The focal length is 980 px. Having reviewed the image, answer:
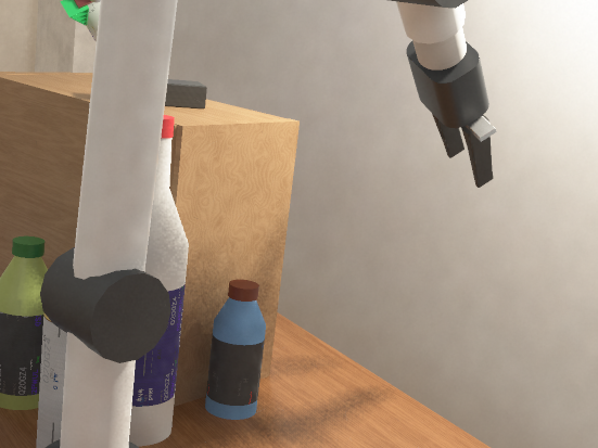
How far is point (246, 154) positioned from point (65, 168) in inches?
7.92

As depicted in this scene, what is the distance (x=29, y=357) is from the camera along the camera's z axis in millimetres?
933

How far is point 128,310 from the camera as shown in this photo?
736 millimetres

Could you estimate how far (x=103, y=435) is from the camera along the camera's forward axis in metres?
0.77

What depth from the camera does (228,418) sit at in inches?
38.54

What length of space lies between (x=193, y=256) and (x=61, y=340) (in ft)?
0.59

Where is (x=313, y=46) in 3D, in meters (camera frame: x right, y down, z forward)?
(0.023, -0.287, 1.580)

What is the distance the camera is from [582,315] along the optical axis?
45.37 inches

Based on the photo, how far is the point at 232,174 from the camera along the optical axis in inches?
38.27

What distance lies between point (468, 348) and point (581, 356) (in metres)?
0.19

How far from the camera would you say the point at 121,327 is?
2.412 feet

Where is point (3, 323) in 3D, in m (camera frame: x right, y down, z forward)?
(-0.279, 0.094, 0.924)

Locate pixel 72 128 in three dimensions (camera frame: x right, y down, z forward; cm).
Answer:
(-23.6, -9.9, 101.6)

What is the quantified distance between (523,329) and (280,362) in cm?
31.6

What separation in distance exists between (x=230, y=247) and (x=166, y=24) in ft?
1.10

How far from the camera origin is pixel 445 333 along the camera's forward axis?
1348mm

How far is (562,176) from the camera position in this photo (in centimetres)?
116.8

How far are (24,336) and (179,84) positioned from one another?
0.994 feet
